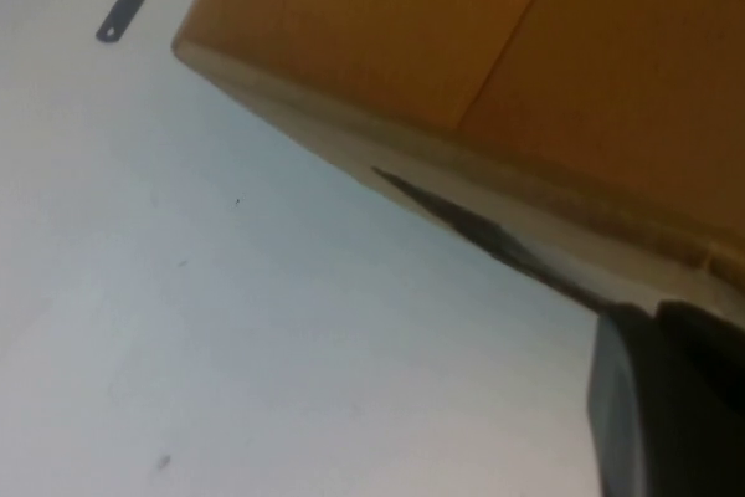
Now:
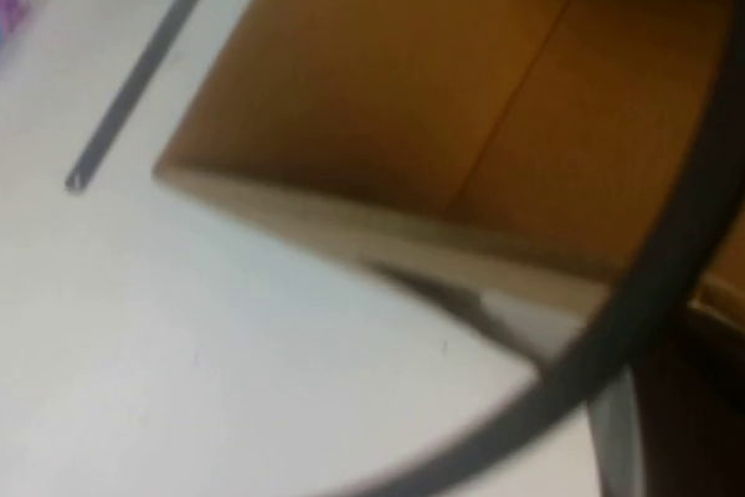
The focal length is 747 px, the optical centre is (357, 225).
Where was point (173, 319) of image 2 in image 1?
[213, 164]
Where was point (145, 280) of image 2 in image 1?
[183, 128]
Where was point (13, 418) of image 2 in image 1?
[40, 260]
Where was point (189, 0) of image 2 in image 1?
out of view
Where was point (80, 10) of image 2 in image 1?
out of view
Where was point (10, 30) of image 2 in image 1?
out of view
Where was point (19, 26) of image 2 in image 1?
out of view
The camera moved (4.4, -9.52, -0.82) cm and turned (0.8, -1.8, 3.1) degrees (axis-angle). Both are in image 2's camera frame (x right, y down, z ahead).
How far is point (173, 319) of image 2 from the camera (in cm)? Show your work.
Match in image 1: (213, 164)
Lens distortion: small
Corrected for the turn = (213, 164) rotated by (-0.8, 1.8, -3.1) degrees = (235, 182)
Shift in y = 182 - 319 = -137 px
Pixels from centre = 182 - 225 = -43 px
Depth = (focal length * move down - pixels from centre * move ahead) / shift = (747 * (-9.52) - (-43) * (-0.82)) / (-137) = (-7111.44 - 35.26) / (-137) = -7146.7 / (-137) = 52.2 cm
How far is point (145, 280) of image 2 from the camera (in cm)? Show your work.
Match in image 1: (183, 128)
Lens distortion: small
Corrected for the turn = (183, 128) rotated by (-0.8, 1.8, -3.1) degrees = (203, 148)
Shift in y = 148 - 280 = -132 px
Pixels from centre = 148 - 225 = -77 px
Depth = (focal length * move down - pixels from centre * move ahead) / shift = (747 * (-9.52) - (-77) * (-0.82)) / (-132) = (-7111.44 - 63.14) / (-132) = -7174.58 / (-132) = 54.4 cm
